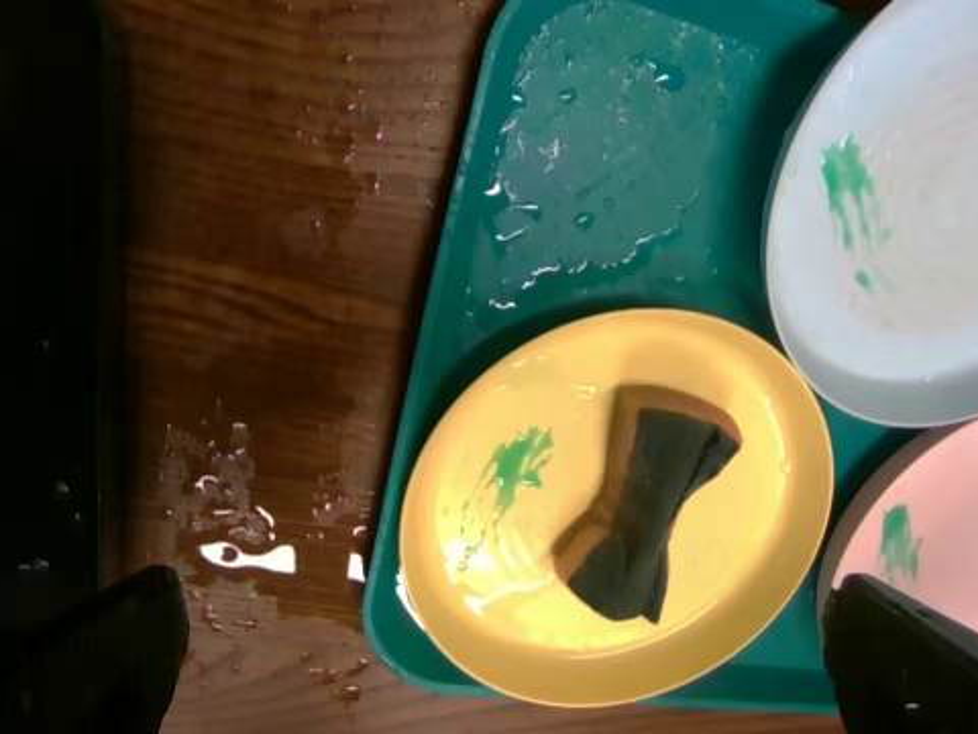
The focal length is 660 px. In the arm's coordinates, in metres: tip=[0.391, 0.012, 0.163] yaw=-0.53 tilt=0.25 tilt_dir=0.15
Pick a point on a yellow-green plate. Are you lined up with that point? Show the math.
Yellow-green plate: at (502, 488)
Spot straight below the gripper: (420, 331)
Offset right in the picture: about 0.032 m
Offset up in the picture: about -0.070 m
Picture right, in the arm's axes = (cos(yaw), sin(yaw)) = (cos(-0.53), sin(-0.53)) = (0.863, -0.506)
Picture up, in the arm's axes = (-sin(yaw), cos(yaw)) = (0.506, 0.863)
Move = offset right * picture right + offset up * picture up = 0.032 * (0.863, -0.506) + (-0.070) * (0.506, 0.863) = (-0.008, -0.077) m
Target = tip + move = (0.391, 0.012) + (-0.008, -0.077) = (0.383, -0.065) m
Distance to move = sqrt((-0.008)^2 + (-0.077)^2) = 0.077 m
Lined up (within 0.02 m)? 0.077 >= 0.02, so no
